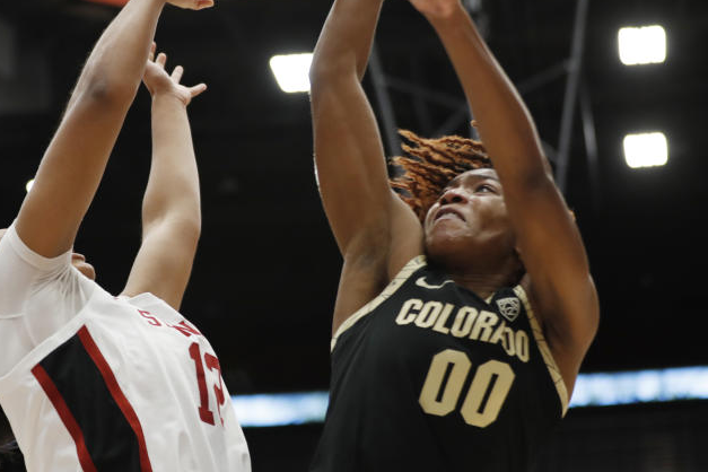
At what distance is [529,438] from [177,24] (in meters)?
7.89

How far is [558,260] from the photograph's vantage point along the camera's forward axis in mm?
2559

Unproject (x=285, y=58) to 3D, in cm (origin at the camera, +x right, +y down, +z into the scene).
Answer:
(-43, -112, 880)

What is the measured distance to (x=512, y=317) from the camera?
8.62 feet

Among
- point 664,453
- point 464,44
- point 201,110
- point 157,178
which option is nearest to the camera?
point 464,44

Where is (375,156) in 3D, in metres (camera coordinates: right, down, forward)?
(0.04, -0.16, 2.88)

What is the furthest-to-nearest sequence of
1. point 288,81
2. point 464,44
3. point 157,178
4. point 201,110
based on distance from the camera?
point 201,110 > point 288,81 > point 157,178 > point 464,44

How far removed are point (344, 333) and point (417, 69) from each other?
706cm

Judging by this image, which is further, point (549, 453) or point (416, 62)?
point (549, 453)

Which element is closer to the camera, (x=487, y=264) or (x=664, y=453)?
(x=487, y=264)

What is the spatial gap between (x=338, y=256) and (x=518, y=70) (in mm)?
4188

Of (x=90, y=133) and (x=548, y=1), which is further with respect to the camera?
(x=548, y=1)

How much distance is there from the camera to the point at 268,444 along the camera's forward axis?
15045 mm

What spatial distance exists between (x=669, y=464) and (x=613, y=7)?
19.1 feet

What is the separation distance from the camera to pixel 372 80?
10.5m

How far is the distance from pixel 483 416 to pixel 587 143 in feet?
26.0

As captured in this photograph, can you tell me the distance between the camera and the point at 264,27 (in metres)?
9.68

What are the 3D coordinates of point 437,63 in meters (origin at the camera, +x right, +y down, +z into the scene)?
(0.62, -1.28, 10.46)

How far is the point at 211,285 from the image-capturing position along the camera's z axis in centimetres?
1408

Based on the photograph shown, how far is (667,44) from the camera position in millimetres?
8906

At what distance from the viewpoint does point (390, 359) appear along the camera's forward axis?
2.54 metres

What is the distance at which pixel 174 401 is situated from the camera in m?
2.68

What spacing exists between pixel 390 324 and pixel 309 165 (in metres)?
9.29
